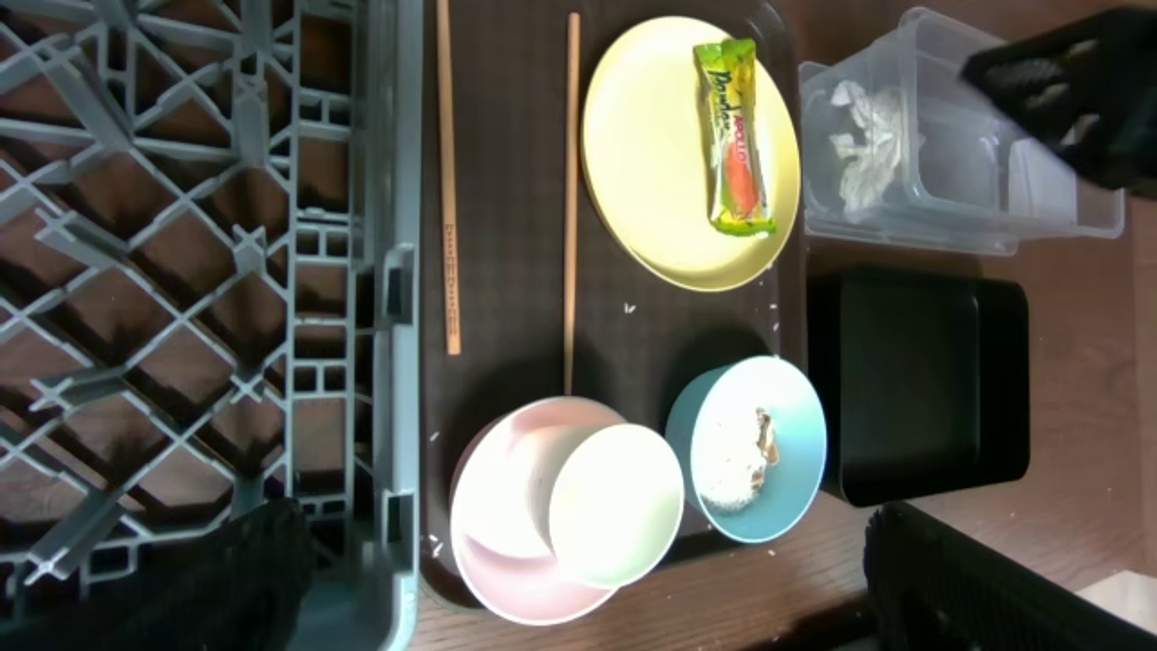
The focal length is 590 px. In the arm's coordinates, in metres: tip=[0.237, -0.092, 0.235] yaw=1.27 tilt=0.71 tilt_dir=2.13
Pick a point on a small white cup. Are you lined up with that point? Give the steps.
Small white cup: pixel (619, 503)
Where the gripper would land if lowered straight down: (387, 432)
Gap right in the image ≈ 0.112 m
Gap up in the image ≈ -0.042 m
Image right, in the arm's axes = (cos(yaw), sin(yaw)) = (cos(1.27), sin(1.27)) = (0.296, 0.955)
Image up, in the arm's axes = (-sin(yaw), cos(yaw)) = (-0.955, 0.296)
Move = gap right × image right + gap up × image up = 0.112 × (0.296, 0.955) + (-0.042) × (-0.955, 0.296) = (0.073, 0.095) m
Goal = tip + move = (0.237, -0.092) + (0.073, 0.095) = (0.310, 0.003) m
Length of the move = √(0.073² + 0.095²) = 0.120 m
Lined up (within 0.02 m)? 0.120 ≥ 0.02, so no
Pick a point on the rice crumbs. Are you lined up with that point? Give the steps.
Rice crumbs: pixel (733, 474)
Where the gripper would land if lowered straight down: (387, 432)
Gap right in the image ≈ 0.254 m
Gap up in the image ≈ -0.052 m
Image right, in the arm's axes = (cos(yaw), sin(yaw)) = (cos(1.27), sin(1.27)) = (0.296, 0.955)
Image up, in the arm's axes = (-sin(yaw), cos(yaw)) = (-0.955, 0.296)
Move = gap right × image right + gap up × image up = 0.254 × (0.296, 0.955) + (-0.052) × (-0.955, 0.296) = (0.125, 0.227) m
Goal = tip + move = (0.237, -0.092) + (0.125, 0.227) = (0.362, 0.135) m
Length of the move = √(0.125² + 0.227²) = 0.259 m
Lined up (within 0.02 m)? 0.259 ≥ 0.02, so no
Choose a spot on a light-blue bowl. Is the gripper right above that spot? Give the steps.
Light-blue bowl: pixel (796, 416)
Where the gripper would land if lowered straight down: (387, 432)
Gap right in the image ≈ 0.298 m
Gap up in the image ≈ -0.011 m (as if seen from straight overhead; perspective puts the point's pixel above the landing spot)
Image right, in the arm's axes = (cos(yaw), sin(yaw)) = (cos(1.27), sin(1.27)) = (0.296, 0.955)
Image up, in the arm's axes = (-sin(yaw), cos(yaw)) = (-0.955, 0.296)
Move = gap right × image right + gap up × image up = 0.298 × (0.296, 0.955) + (-0.011) × (-0.955, 0.296) = (0.099, 0.281) m
Goal = tip + move = (0.237, -0.092) + (0.099, 0.281) = (0.336, 0.189) m
Length of the move = √(0.099² + 0.281²) = 0.298 m
Lined up (within 0.02 m)? 0.298 ≥ 0.02, so no
